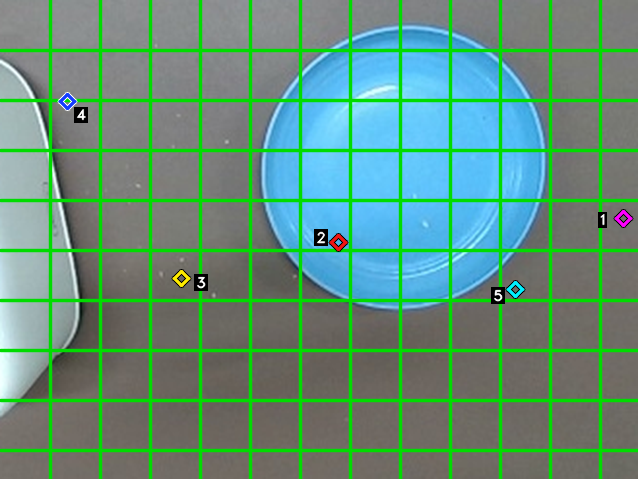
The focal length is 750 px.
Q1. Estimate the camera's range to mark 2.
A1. 55.9 centimetres.

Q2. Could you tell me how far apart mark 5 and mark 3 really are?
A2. 25.1 centimetres.

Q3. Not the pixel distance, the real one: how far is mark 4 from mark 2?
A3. 22.3 centimetres.

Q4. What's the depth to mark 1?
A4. 58.5 centimetres.

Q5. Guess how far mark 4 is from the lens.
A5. 52.7 centimetres.

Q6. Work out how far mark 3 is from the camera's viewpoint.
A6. 56.0 centimetres.

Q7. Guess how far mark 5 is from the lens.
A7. 58.7 centimetres.

